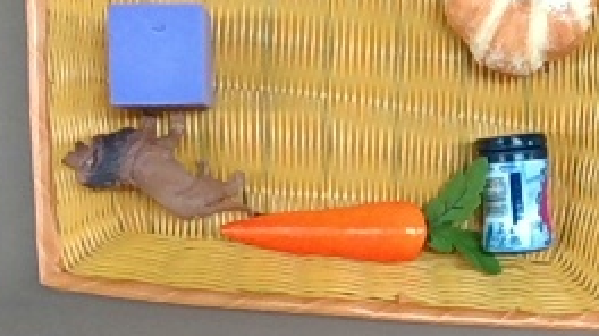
If a visual-servo error is the cube at 162,60's pixel position minus the croissant's, does the x part of that error point right or left?
Answer: left
If the cube at 162,60 rolls and bumps the croissant, does the croissant get pushed left or right as the camera sees it?
Answer: right
